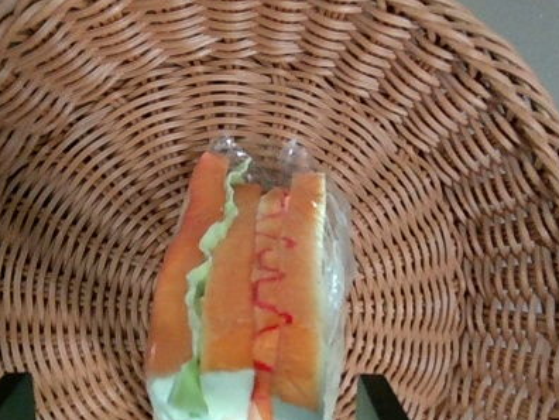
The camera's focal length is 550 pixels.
### Distance of the basket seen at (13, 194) from the gripper fingertips? Round it.
12 centimeters

